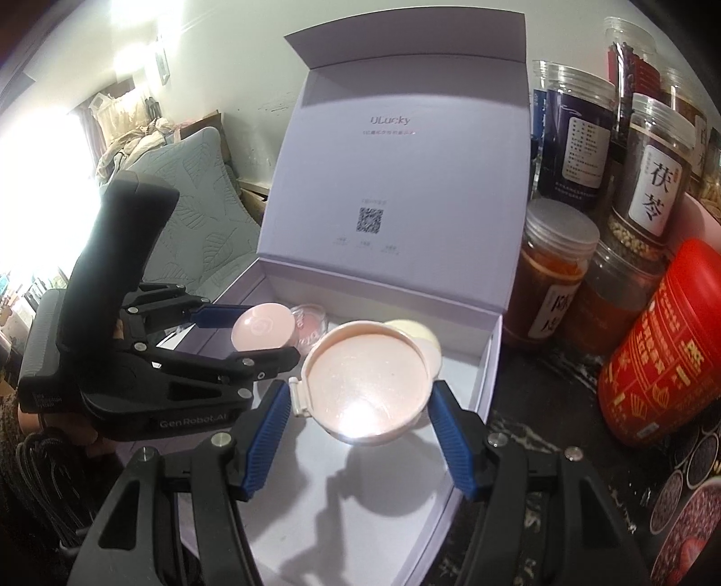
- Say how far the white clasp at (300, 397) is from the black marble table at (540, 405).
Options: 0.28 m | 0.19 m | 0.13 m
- 0.19 m
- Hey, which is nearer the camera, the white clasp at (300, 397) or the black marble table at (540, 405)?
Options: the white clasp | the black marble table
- the white clasp
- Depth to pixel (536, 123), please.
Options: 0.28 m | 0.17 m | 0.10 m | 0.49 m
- 0.17 m
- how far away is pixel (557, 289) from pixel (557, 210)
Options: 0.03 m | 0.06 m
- 0.06 m
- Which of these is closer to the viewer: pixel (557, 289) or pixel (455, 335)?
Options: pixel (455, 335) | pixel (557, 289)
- pixel (557, 289)
